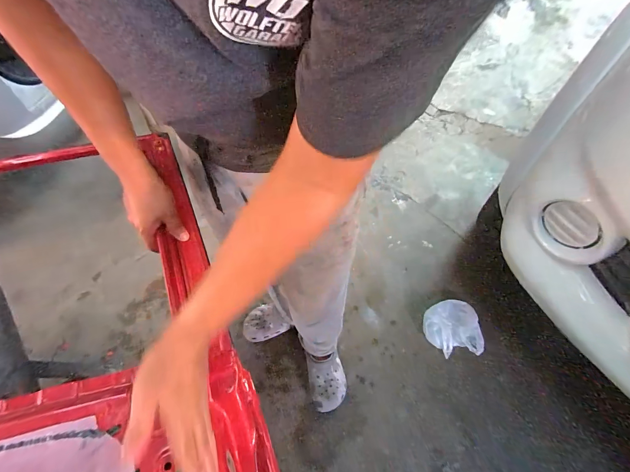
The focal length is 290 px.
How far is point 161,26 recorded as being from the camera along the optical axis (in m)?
0.206

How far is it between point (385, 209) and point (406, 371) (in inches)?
29.76

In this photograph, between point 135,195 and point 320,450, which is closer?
point 135,195

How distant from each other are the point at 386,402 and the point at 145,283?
1.162 metres

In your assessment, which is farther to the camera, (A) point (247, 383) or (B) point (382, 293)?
(B) point (382, 293)

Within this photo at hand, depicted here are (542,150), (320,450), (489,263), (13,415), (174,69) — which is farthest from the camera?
(489,263)

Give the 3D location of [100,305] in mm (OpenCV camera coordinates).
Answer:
(-935, 301, 1257)

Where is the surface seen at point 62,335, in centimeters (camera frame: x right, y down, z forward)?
(-98.8, 38.7, 112.9)

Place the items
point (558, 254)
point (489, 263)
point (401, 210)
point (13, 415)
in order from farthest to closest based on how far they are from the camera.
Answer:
point (401, 210) → point (489, 263) → point (558, 254) → point (13, 415)

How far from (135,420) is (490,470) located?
1045 millimetres

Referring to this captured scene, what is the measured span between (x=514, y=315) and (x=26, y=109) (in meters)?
1.950

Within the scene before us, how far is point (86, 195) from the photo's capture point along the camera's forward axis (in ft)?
4.873

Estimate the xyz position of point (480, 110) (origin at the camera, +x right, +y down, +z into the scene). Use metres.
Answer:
(1.202, -0.909, 2.092)

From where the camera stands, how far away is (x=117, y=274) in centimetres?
135.1

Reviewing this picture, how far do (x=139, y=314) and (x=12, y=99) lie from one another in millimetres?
922

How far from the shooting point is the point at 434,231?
4.595 ft

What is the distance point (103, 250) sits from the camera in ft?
4.581

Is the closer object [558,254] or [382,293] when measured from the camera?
[558,254]

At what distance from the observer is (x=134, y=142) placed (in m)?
0.428

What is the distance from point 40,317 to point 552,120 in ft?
5.872

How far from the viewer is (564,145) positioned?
0.579m

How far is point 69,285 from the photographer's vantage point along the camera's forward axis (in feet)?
4.131

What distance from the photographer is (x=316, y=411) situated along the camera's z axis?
0.958 meters
